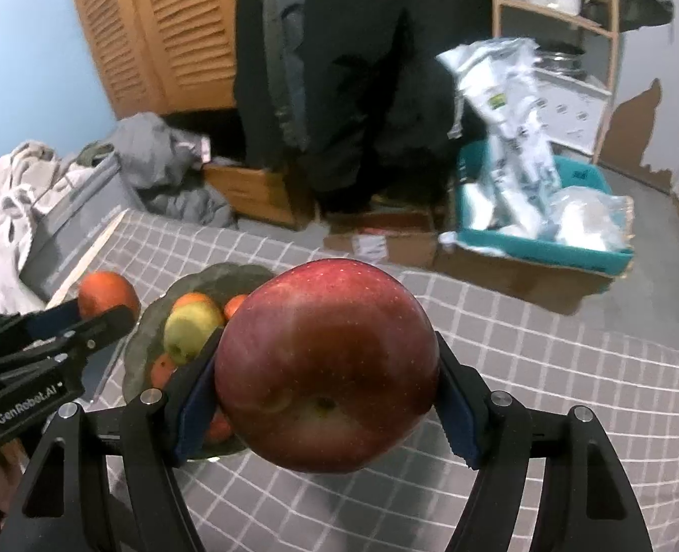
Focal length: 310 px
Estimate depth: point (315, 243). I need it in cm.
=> The camera sees point (315, 243) at a depth of 95.9 cm.
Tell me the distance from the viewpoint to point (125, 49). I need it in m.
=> The depth of point (125, 49) is 0.600 m.
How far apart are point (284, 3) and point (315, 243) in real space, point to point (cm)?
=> Straight-line distance, point (284, 3) to point (315, 243): 69.0 cm.
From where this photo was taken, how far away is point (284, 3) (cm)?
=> From where the picture was taken, point (284, 3) is about 37.1 cm away.
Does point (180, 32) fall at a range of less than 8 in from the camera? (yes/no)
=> no
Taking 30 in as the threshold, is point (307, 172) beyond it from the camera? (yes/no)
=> no
